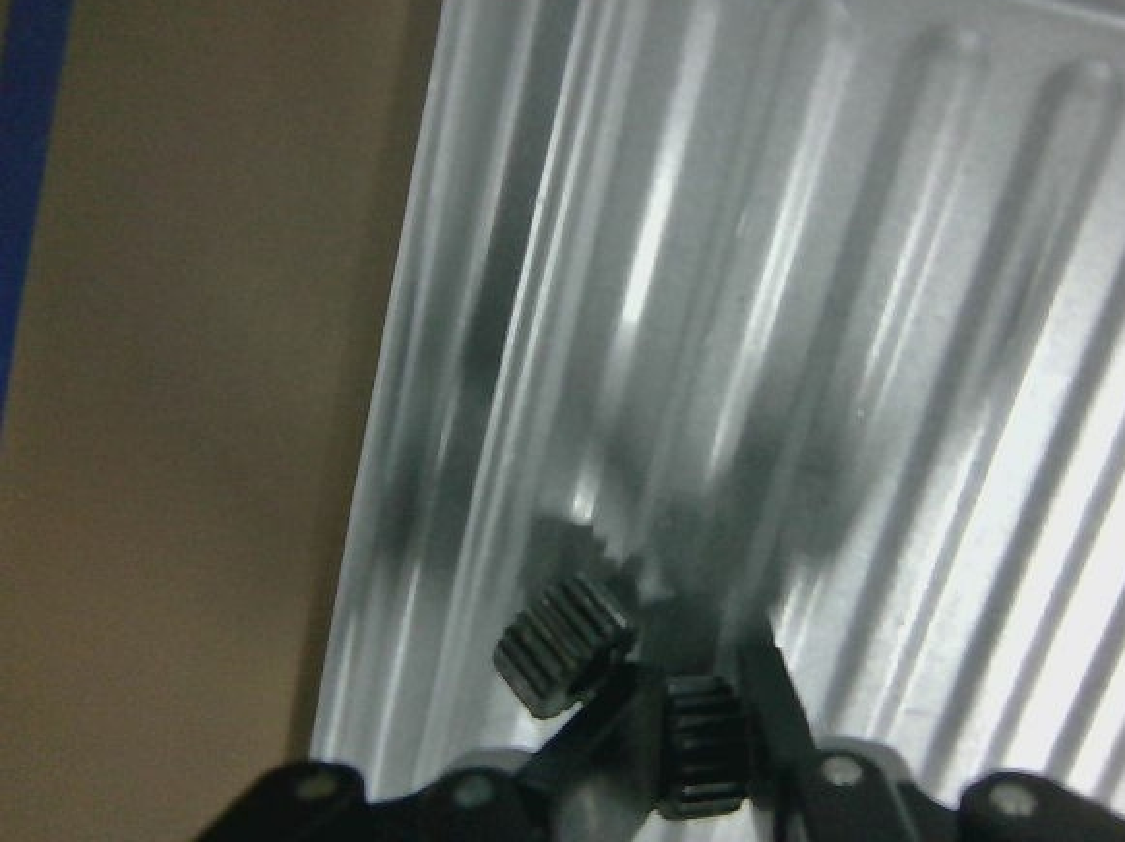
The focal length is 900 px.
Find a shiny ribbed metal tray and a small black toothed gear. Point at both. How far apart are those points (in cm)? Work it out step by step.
Shiny ribbed metal tray: at (816, 310), depth ≈ 13.8 cm
Small black toothed gear: at (562, 647), depth ≈ 13.9 cm
Difference in the image plane ≈ 6.5 cm
Depth difference = 13.9 − 13.8 = 0.1 cm
Distance = √(difference in the image plane² + depth difference²) = √(6.5² + 0.1²) = 6.5 cm
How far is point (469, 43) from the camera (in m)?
0.13
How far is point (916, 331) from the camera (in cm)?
13.7
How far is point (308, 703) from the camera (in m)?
0.16
